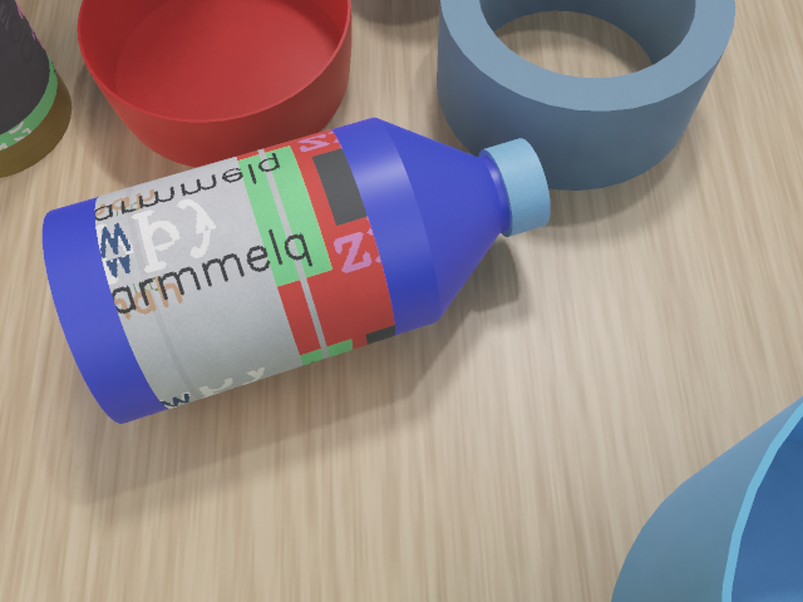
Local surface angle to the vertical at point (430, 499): 90 degrees
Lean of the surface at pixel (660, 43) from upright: 0 degrees
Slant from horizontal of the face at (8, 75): 90 degrees
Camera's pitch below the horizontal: 65 degrees
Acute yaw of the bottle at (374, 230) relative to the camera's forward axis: 73 degrees
